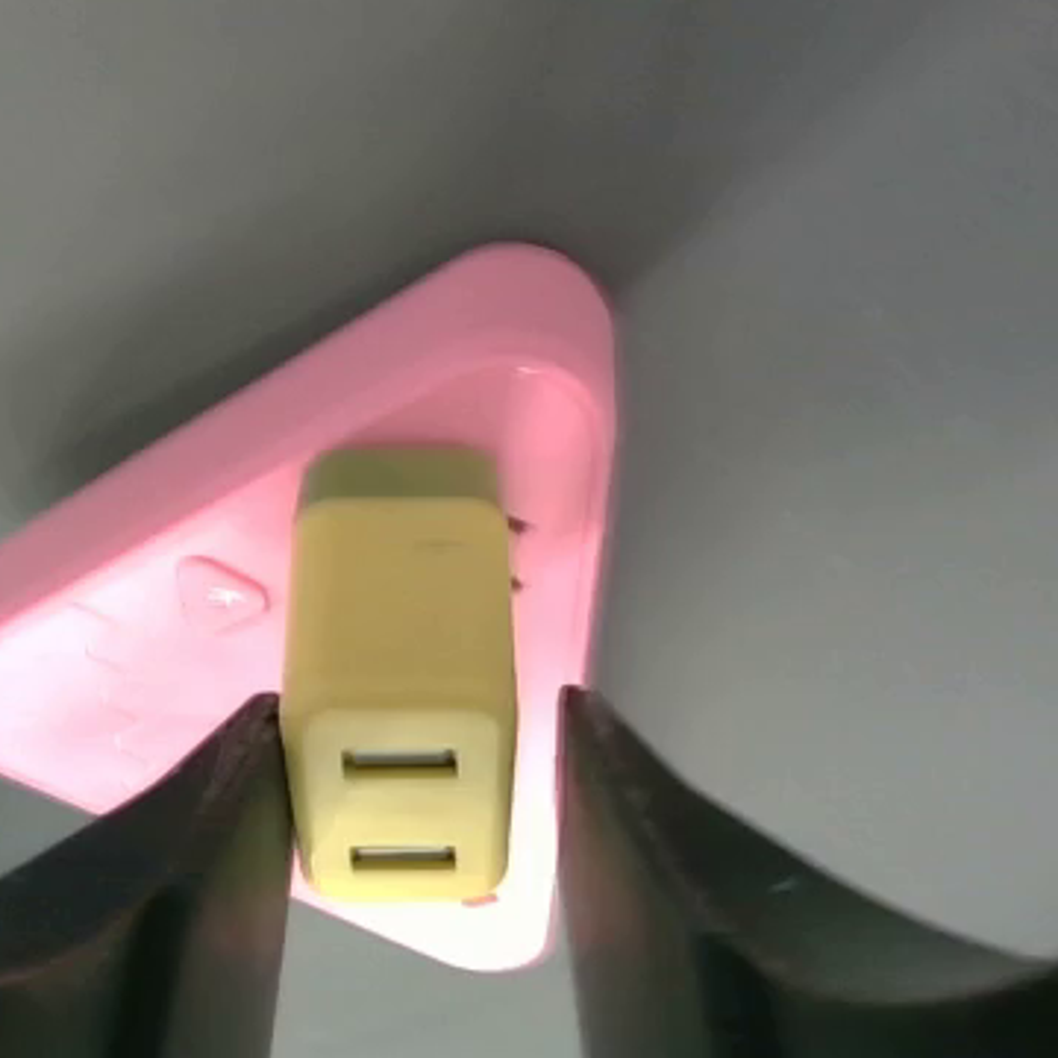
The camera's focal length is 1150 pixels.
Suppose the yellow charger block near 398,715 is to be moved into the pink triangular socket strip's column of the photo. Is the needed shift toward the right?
No
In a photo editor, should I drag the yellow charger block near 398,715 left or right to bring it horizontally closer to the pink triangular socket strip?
Left
